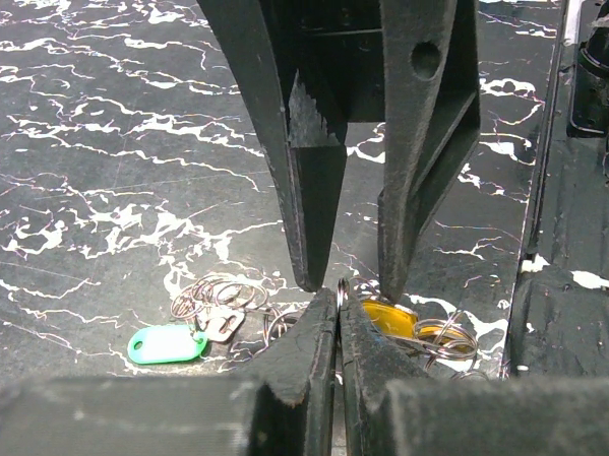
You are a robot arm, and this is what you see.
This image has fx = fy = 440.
Input: How long is the green tag in actual size? Reply in plain English.
Output: The longest side of the green tag is approximately 4.8cm.
Input: open gripper how much for the green tag? Reply in plain English.
Output: A gripper closing on the green tag needs an opening of about 2.3cm.
Input: How far away from the viewer does the green tag sit? Reply in plain English.
Output: The green tag lies at roughly 26.2cm from the camera.
